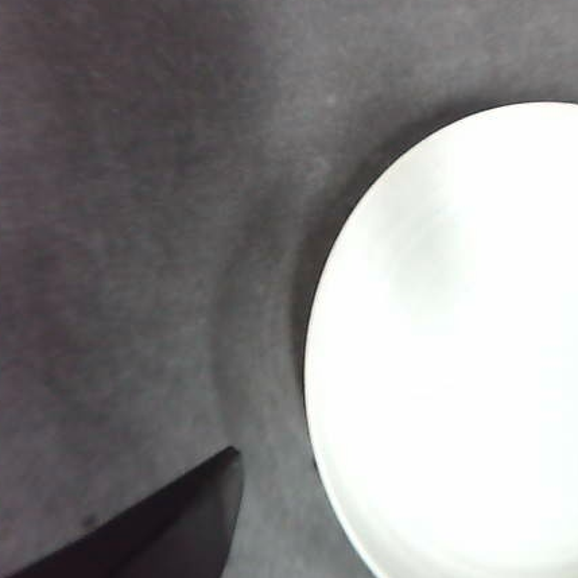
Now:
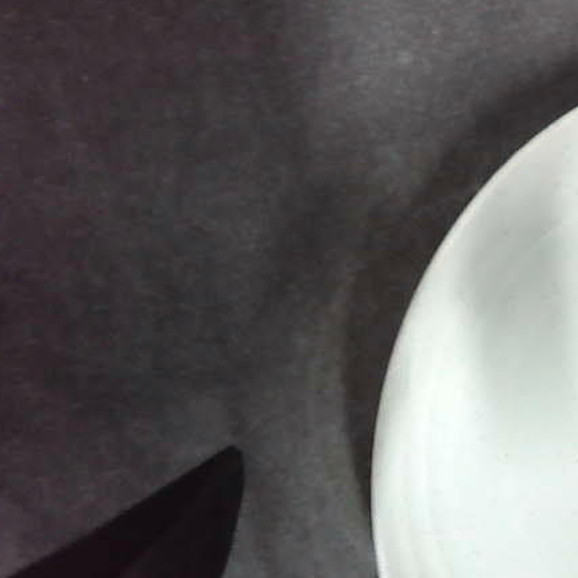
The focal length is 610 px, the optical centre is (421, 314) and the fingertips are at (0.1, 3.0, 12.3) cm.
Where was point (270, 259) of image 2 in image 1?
[238, 231]
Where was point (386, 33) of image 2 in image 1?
[318, 83]
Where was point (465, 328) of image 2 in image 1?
[374, 279]
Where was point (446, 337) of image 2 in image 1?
[360, 283]
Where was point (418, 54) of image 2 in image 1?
[340, 97]
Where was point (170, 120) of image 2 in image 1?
[171, 139]
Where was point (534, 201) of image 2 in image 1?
[419, 195]
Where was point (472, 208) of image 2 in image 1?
[371, 193]
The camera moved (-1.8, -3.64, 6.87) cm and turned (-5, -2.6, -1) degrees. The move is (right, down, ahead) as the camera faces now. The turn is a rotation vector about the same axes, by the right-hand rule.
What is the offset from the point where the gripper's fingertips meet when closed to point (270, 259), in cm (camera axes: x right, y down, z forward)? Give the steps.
Match in image 1: (238, 231)
Lens distortion: small
Without the rotation = (238, 231) rotated by (5, 2.6, 1) degrees = (267, 174)
Parallax in y = 174 − 259 = -85 px
Pixels from centre = 174 − 314 = -140 px
Depth = (focal length × move down − pixels from centre × move ahead) ÷ parallax = (610 × (-3.64) − (-140) × 6.87) ÷ (-85) = (-2220.4 − (-961.8)) ÷ (-85) = -1258.6 ÷ (-85) = 14.8 cm
Right of the camera = (x − centre x) × depth ÷ focal length = (270 − 421) × 14.8 ÷ 610 = -3.7 cm
Down from the camera = (y − centre y) × depth ÷ focal length = (259 − 314) × 14.8 ÷ 610 = -1.3 cm
From the fingertips = (right, down, depth) − fingertips = (-3.7, -1.3, 14.8) − (0.1, 3.0, 12.3) = (-3.8, -4.3, 2.5) cm
Would the fingertips close on that exact spot? no
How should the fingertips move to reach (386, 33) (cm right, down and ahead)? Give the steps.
Match in image 1: (318, 83)
Lens distortion: small
Without the rotation = (318, 83) rotated by (5, 2.6, 1) degrees = (348, 20)
Parallax in x = 348 − 386 = -38 px
Pixels from centre = 348 − 421 = -73 px
Depth = (focal length × move right − pixels from centre × move ahead) ÷ parallax = (610 × (-1.8) − (-73) × 6.87) ÷ (-38) = (-1098 − (-501.51)) ÷ (-38) = -596.49 ÷ (-38) = 15.7 cm
Right of the camera = (x − centre x) × depth ÷ focal length = (386 − 421) × 15.7 ÷ 610 = -0.9 cm
Down from the camera = (y − centre y) × depth ÷ focal length = (33 − 314) × 15.7 ÷ 610 = -7.2 cm
From the fingertips = (right, down, depth) − fingertips = (-0.9, -7.2, 15.7) − (0.1, 3.0, 12.3) = (-1.0, -10.2, 3.4) cm
Would the fingertips close on that exact spot? no
